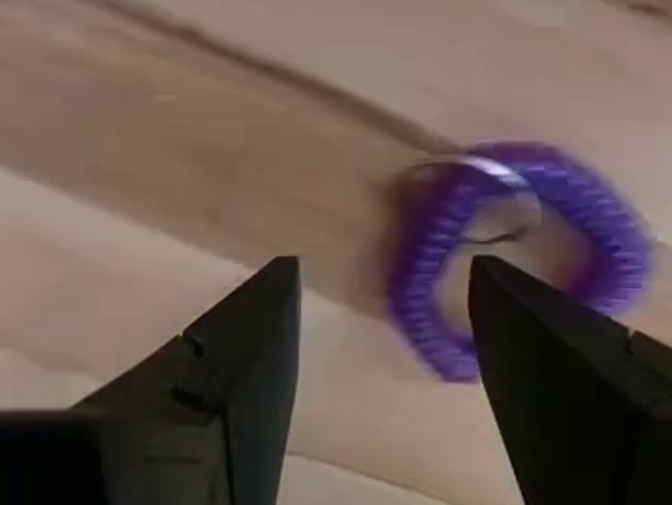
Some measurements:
* **Euclidean distance to the purple spring keychain seen at (503, 170) from fingertips (centimetres):** 3
